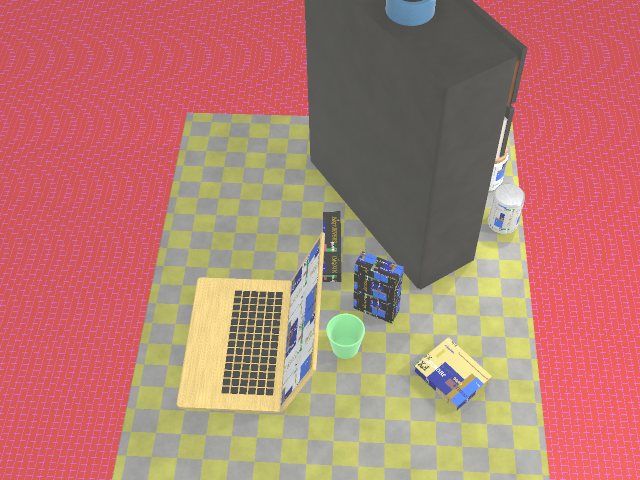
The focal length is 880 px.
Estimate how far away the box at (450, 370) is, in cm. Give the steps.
Real size ≈ 13.2 cm
Edges: (431, 351), (474, 394)
Size in pixels = √((474 − 431)² + (394 − 351)²) = 61 px
Depth = focal length × real size ÷ size in pixels = 880 × 13.2 ÷ 61 = 190.4 cm
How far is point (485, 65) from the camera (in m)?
1.567
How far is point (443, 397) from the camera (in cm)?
187.0
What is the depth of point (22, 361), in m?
2.962
